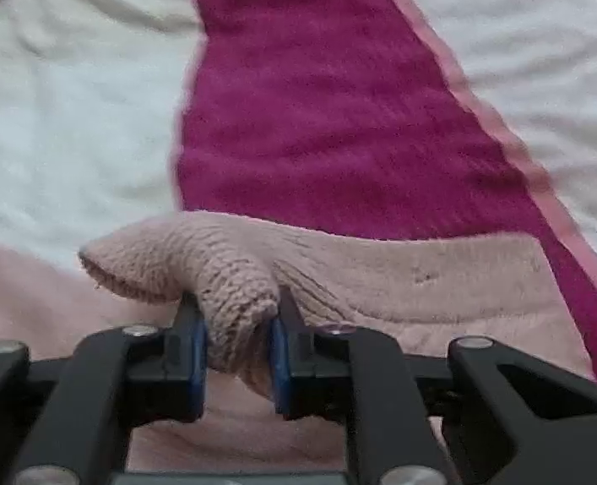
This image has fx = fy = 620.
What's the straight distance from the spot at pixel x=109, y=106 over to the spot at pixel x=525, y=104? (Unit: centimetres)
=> ~29.8 cm
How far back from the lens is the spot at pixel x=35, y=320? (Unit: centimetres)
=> ~29.6 cm
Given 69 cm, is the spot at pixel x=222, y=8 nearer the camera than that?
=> yes
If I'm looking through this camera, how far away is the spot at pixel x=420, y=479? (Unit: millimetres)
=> ~62 mm
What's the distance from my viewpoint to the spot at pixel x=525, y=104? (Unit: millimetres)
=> ~348 mm
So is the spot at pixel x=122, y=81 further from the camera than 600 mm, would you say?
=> no
